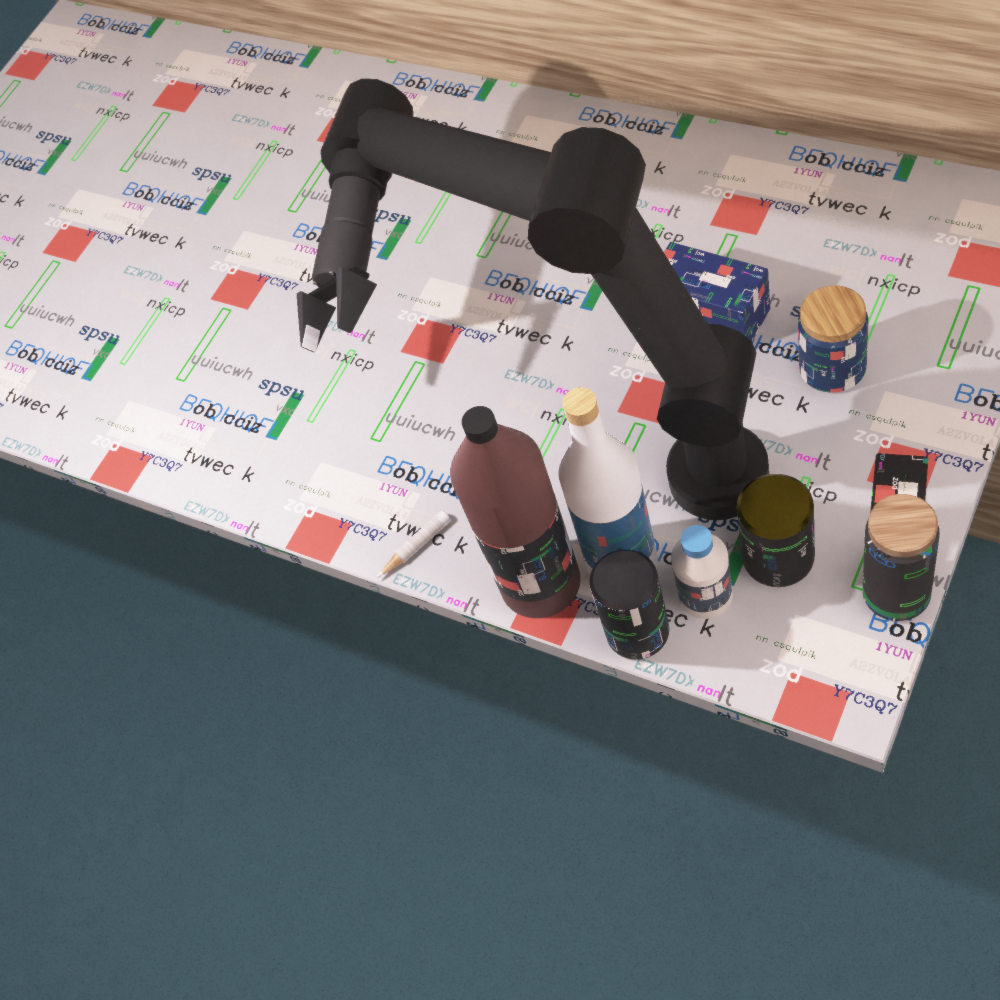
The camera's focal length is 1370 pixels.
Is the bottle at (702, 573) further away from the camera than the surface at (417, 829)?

No.

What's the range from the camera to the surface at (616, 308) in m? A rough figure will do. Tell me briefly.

About 1.2 meters from the camera.

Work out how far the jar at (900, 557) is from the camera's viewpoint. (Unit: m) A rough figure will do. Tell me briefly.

Looks like 1.3 meters.

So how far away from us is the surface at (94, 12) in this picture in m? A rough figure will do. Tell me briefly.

Depth: 2.2 meters.

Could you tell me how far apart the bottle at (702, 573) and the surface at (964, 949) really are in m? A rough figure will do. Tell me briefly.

Close to 1.0 meters.

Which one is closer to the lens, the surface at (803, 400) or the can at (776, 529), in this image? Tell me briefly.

The can at (776, 529), I think.

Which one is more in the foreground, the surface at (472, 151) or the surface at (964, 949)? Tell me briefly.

Should be the surface at (472, 151).

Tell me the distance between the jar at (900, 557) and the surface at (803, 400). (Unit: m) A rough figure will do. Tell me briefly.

Looks like 0.3 meters.

